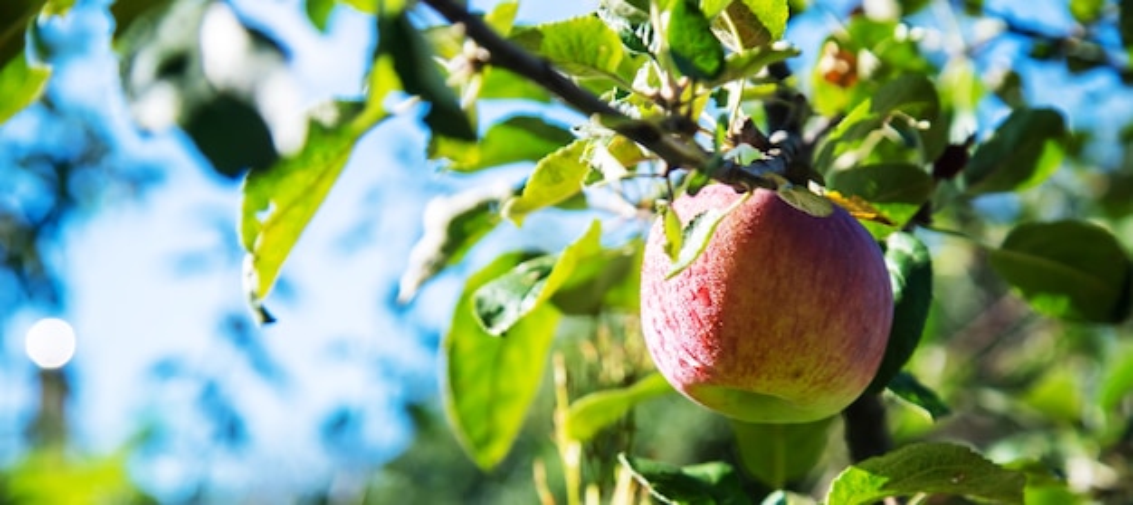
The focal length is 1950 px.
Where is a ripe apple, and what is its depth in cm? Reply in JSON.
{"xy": [768, 310], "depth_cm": 54.0}
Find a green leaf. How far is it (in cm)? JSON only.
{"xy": [493, 371], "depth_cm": 70.4}
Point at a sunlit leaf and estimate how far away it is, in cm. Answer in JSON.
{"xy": [290, 201], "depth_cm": 56.2}
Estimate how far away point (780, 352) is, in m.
0.54
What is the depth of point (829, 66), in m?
0.72
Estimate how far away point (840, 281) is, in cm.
54.0
